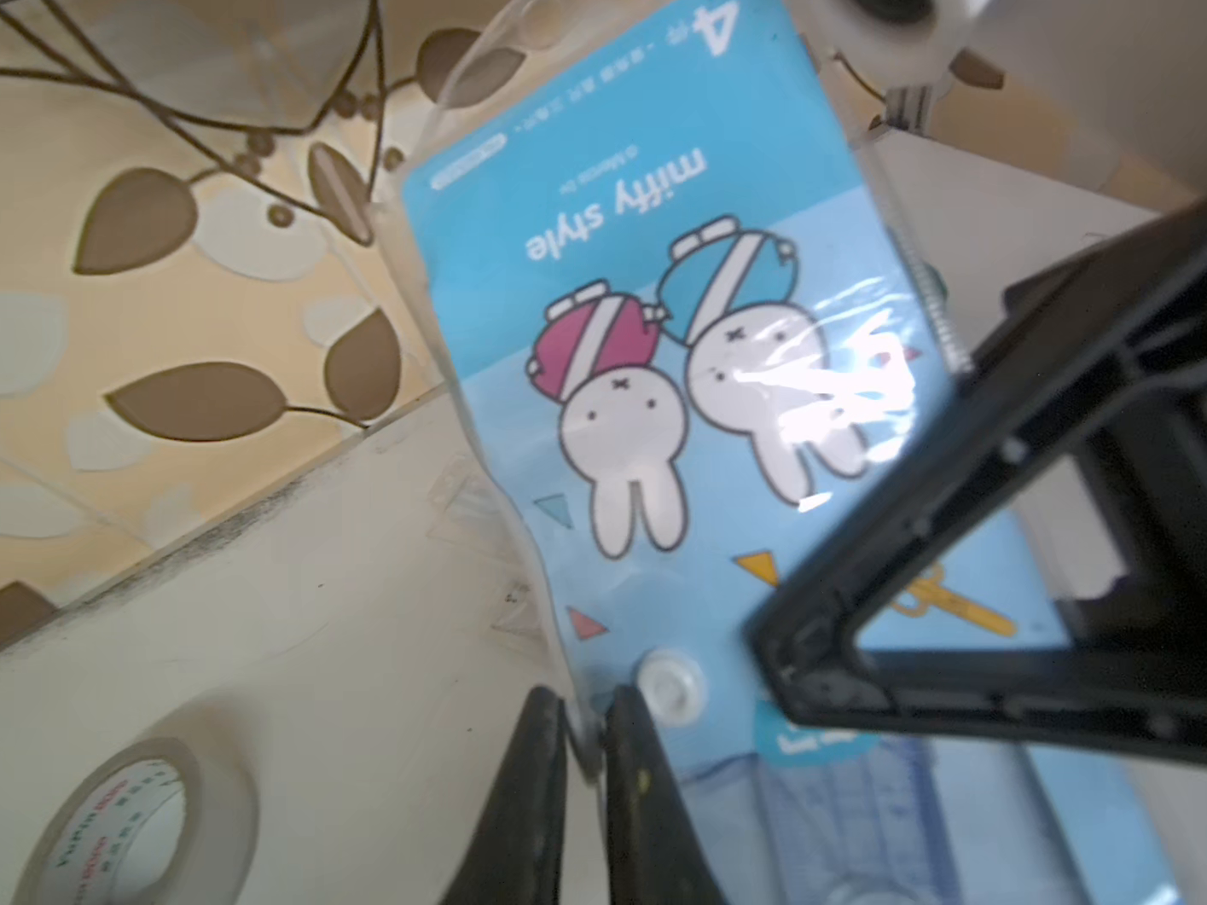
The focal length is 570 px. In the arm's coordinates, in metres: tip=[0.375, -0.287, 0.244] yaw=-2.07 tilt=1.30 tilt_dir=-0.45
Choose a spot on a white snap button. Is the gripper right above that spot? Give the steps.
White snap button: pixel (670, 685)
Going straight down, the gripper lands at: (597, 739)
Error right in the picture ≈ 0.015 m
Error up in the picture ≈ 0.005 m
Picture right, in the arm's axes = (cos(yaw), sin(yaw)) = (cos(-2.07), sin(-2.07)) = (-0.479, -0.878)
Picture up, in the arm's axes = (-sin(yaw), cos(yaw)) = (0.878, -0.479)
Move = error right × picture right + error up × picture up = 0.015 × (-0.479, -0.878) + 0.005 × (0.878, -0.479) = (-0.003, -0.016) m
Target = tip + move = (0.375, -0.287) + (-0.003, -0.016) = (0.372, -0.303) m
Distance to move = √((-0.003)² + (-0.016)²) = 0.016 m
Lined up (within 0.02 m)? 0.016 < 0.02, so yes
